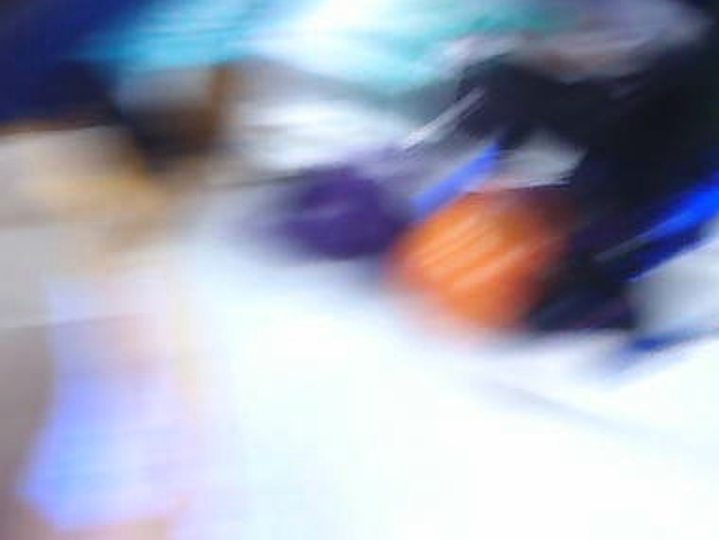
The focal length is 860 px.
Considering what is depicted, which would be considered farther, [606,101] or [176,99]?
[176,99]

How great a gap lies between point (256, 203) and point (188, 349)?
0.442 ft

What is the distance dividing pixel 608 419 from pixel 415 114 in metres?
0.212

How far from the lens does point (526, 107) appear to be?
1.147 feet

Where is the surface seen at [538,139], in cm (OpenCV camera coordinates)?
(7.3, -5.3, 35.8)

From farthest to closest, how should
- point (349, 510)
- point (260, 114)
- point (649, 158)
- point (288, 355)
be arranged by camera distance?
point (260, 114) > point (288, 355) > point (349, 510) > point (649, 158)

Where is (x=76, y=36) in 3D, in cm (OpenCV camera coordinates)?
(-23.2, -19.1, 71.1)

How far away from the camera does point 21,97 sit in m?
0.687

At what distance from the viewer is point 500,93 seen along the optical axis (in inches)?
13.58

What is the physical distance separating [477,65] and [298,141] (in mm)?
224

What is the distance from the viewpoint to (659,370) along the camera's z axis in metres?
0.466

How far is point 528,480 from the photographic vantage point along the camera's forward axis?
0.434 metres

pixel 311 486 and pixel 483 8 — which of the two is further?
pixel 483 8

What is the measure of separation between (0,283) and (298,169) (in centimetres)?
32.4

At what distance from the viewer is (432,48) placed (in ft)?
1.760

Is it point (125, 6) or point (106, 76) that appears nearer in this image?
point (106, 76)

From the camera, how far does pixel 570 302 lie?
0.339 m

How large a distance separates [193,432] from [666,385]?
0.863ft

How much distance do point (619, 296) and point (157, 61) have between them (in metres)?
0.441

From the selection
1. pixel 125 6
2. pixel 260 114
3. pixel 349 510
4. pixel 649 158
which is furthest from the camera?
pixel 125 6

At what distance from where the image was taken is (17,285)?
0.838 feet

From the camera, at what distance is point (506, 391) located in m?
0.473

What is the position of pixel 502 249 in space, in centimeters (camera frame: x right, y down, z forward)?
(6.5, -0.9, 39.4)
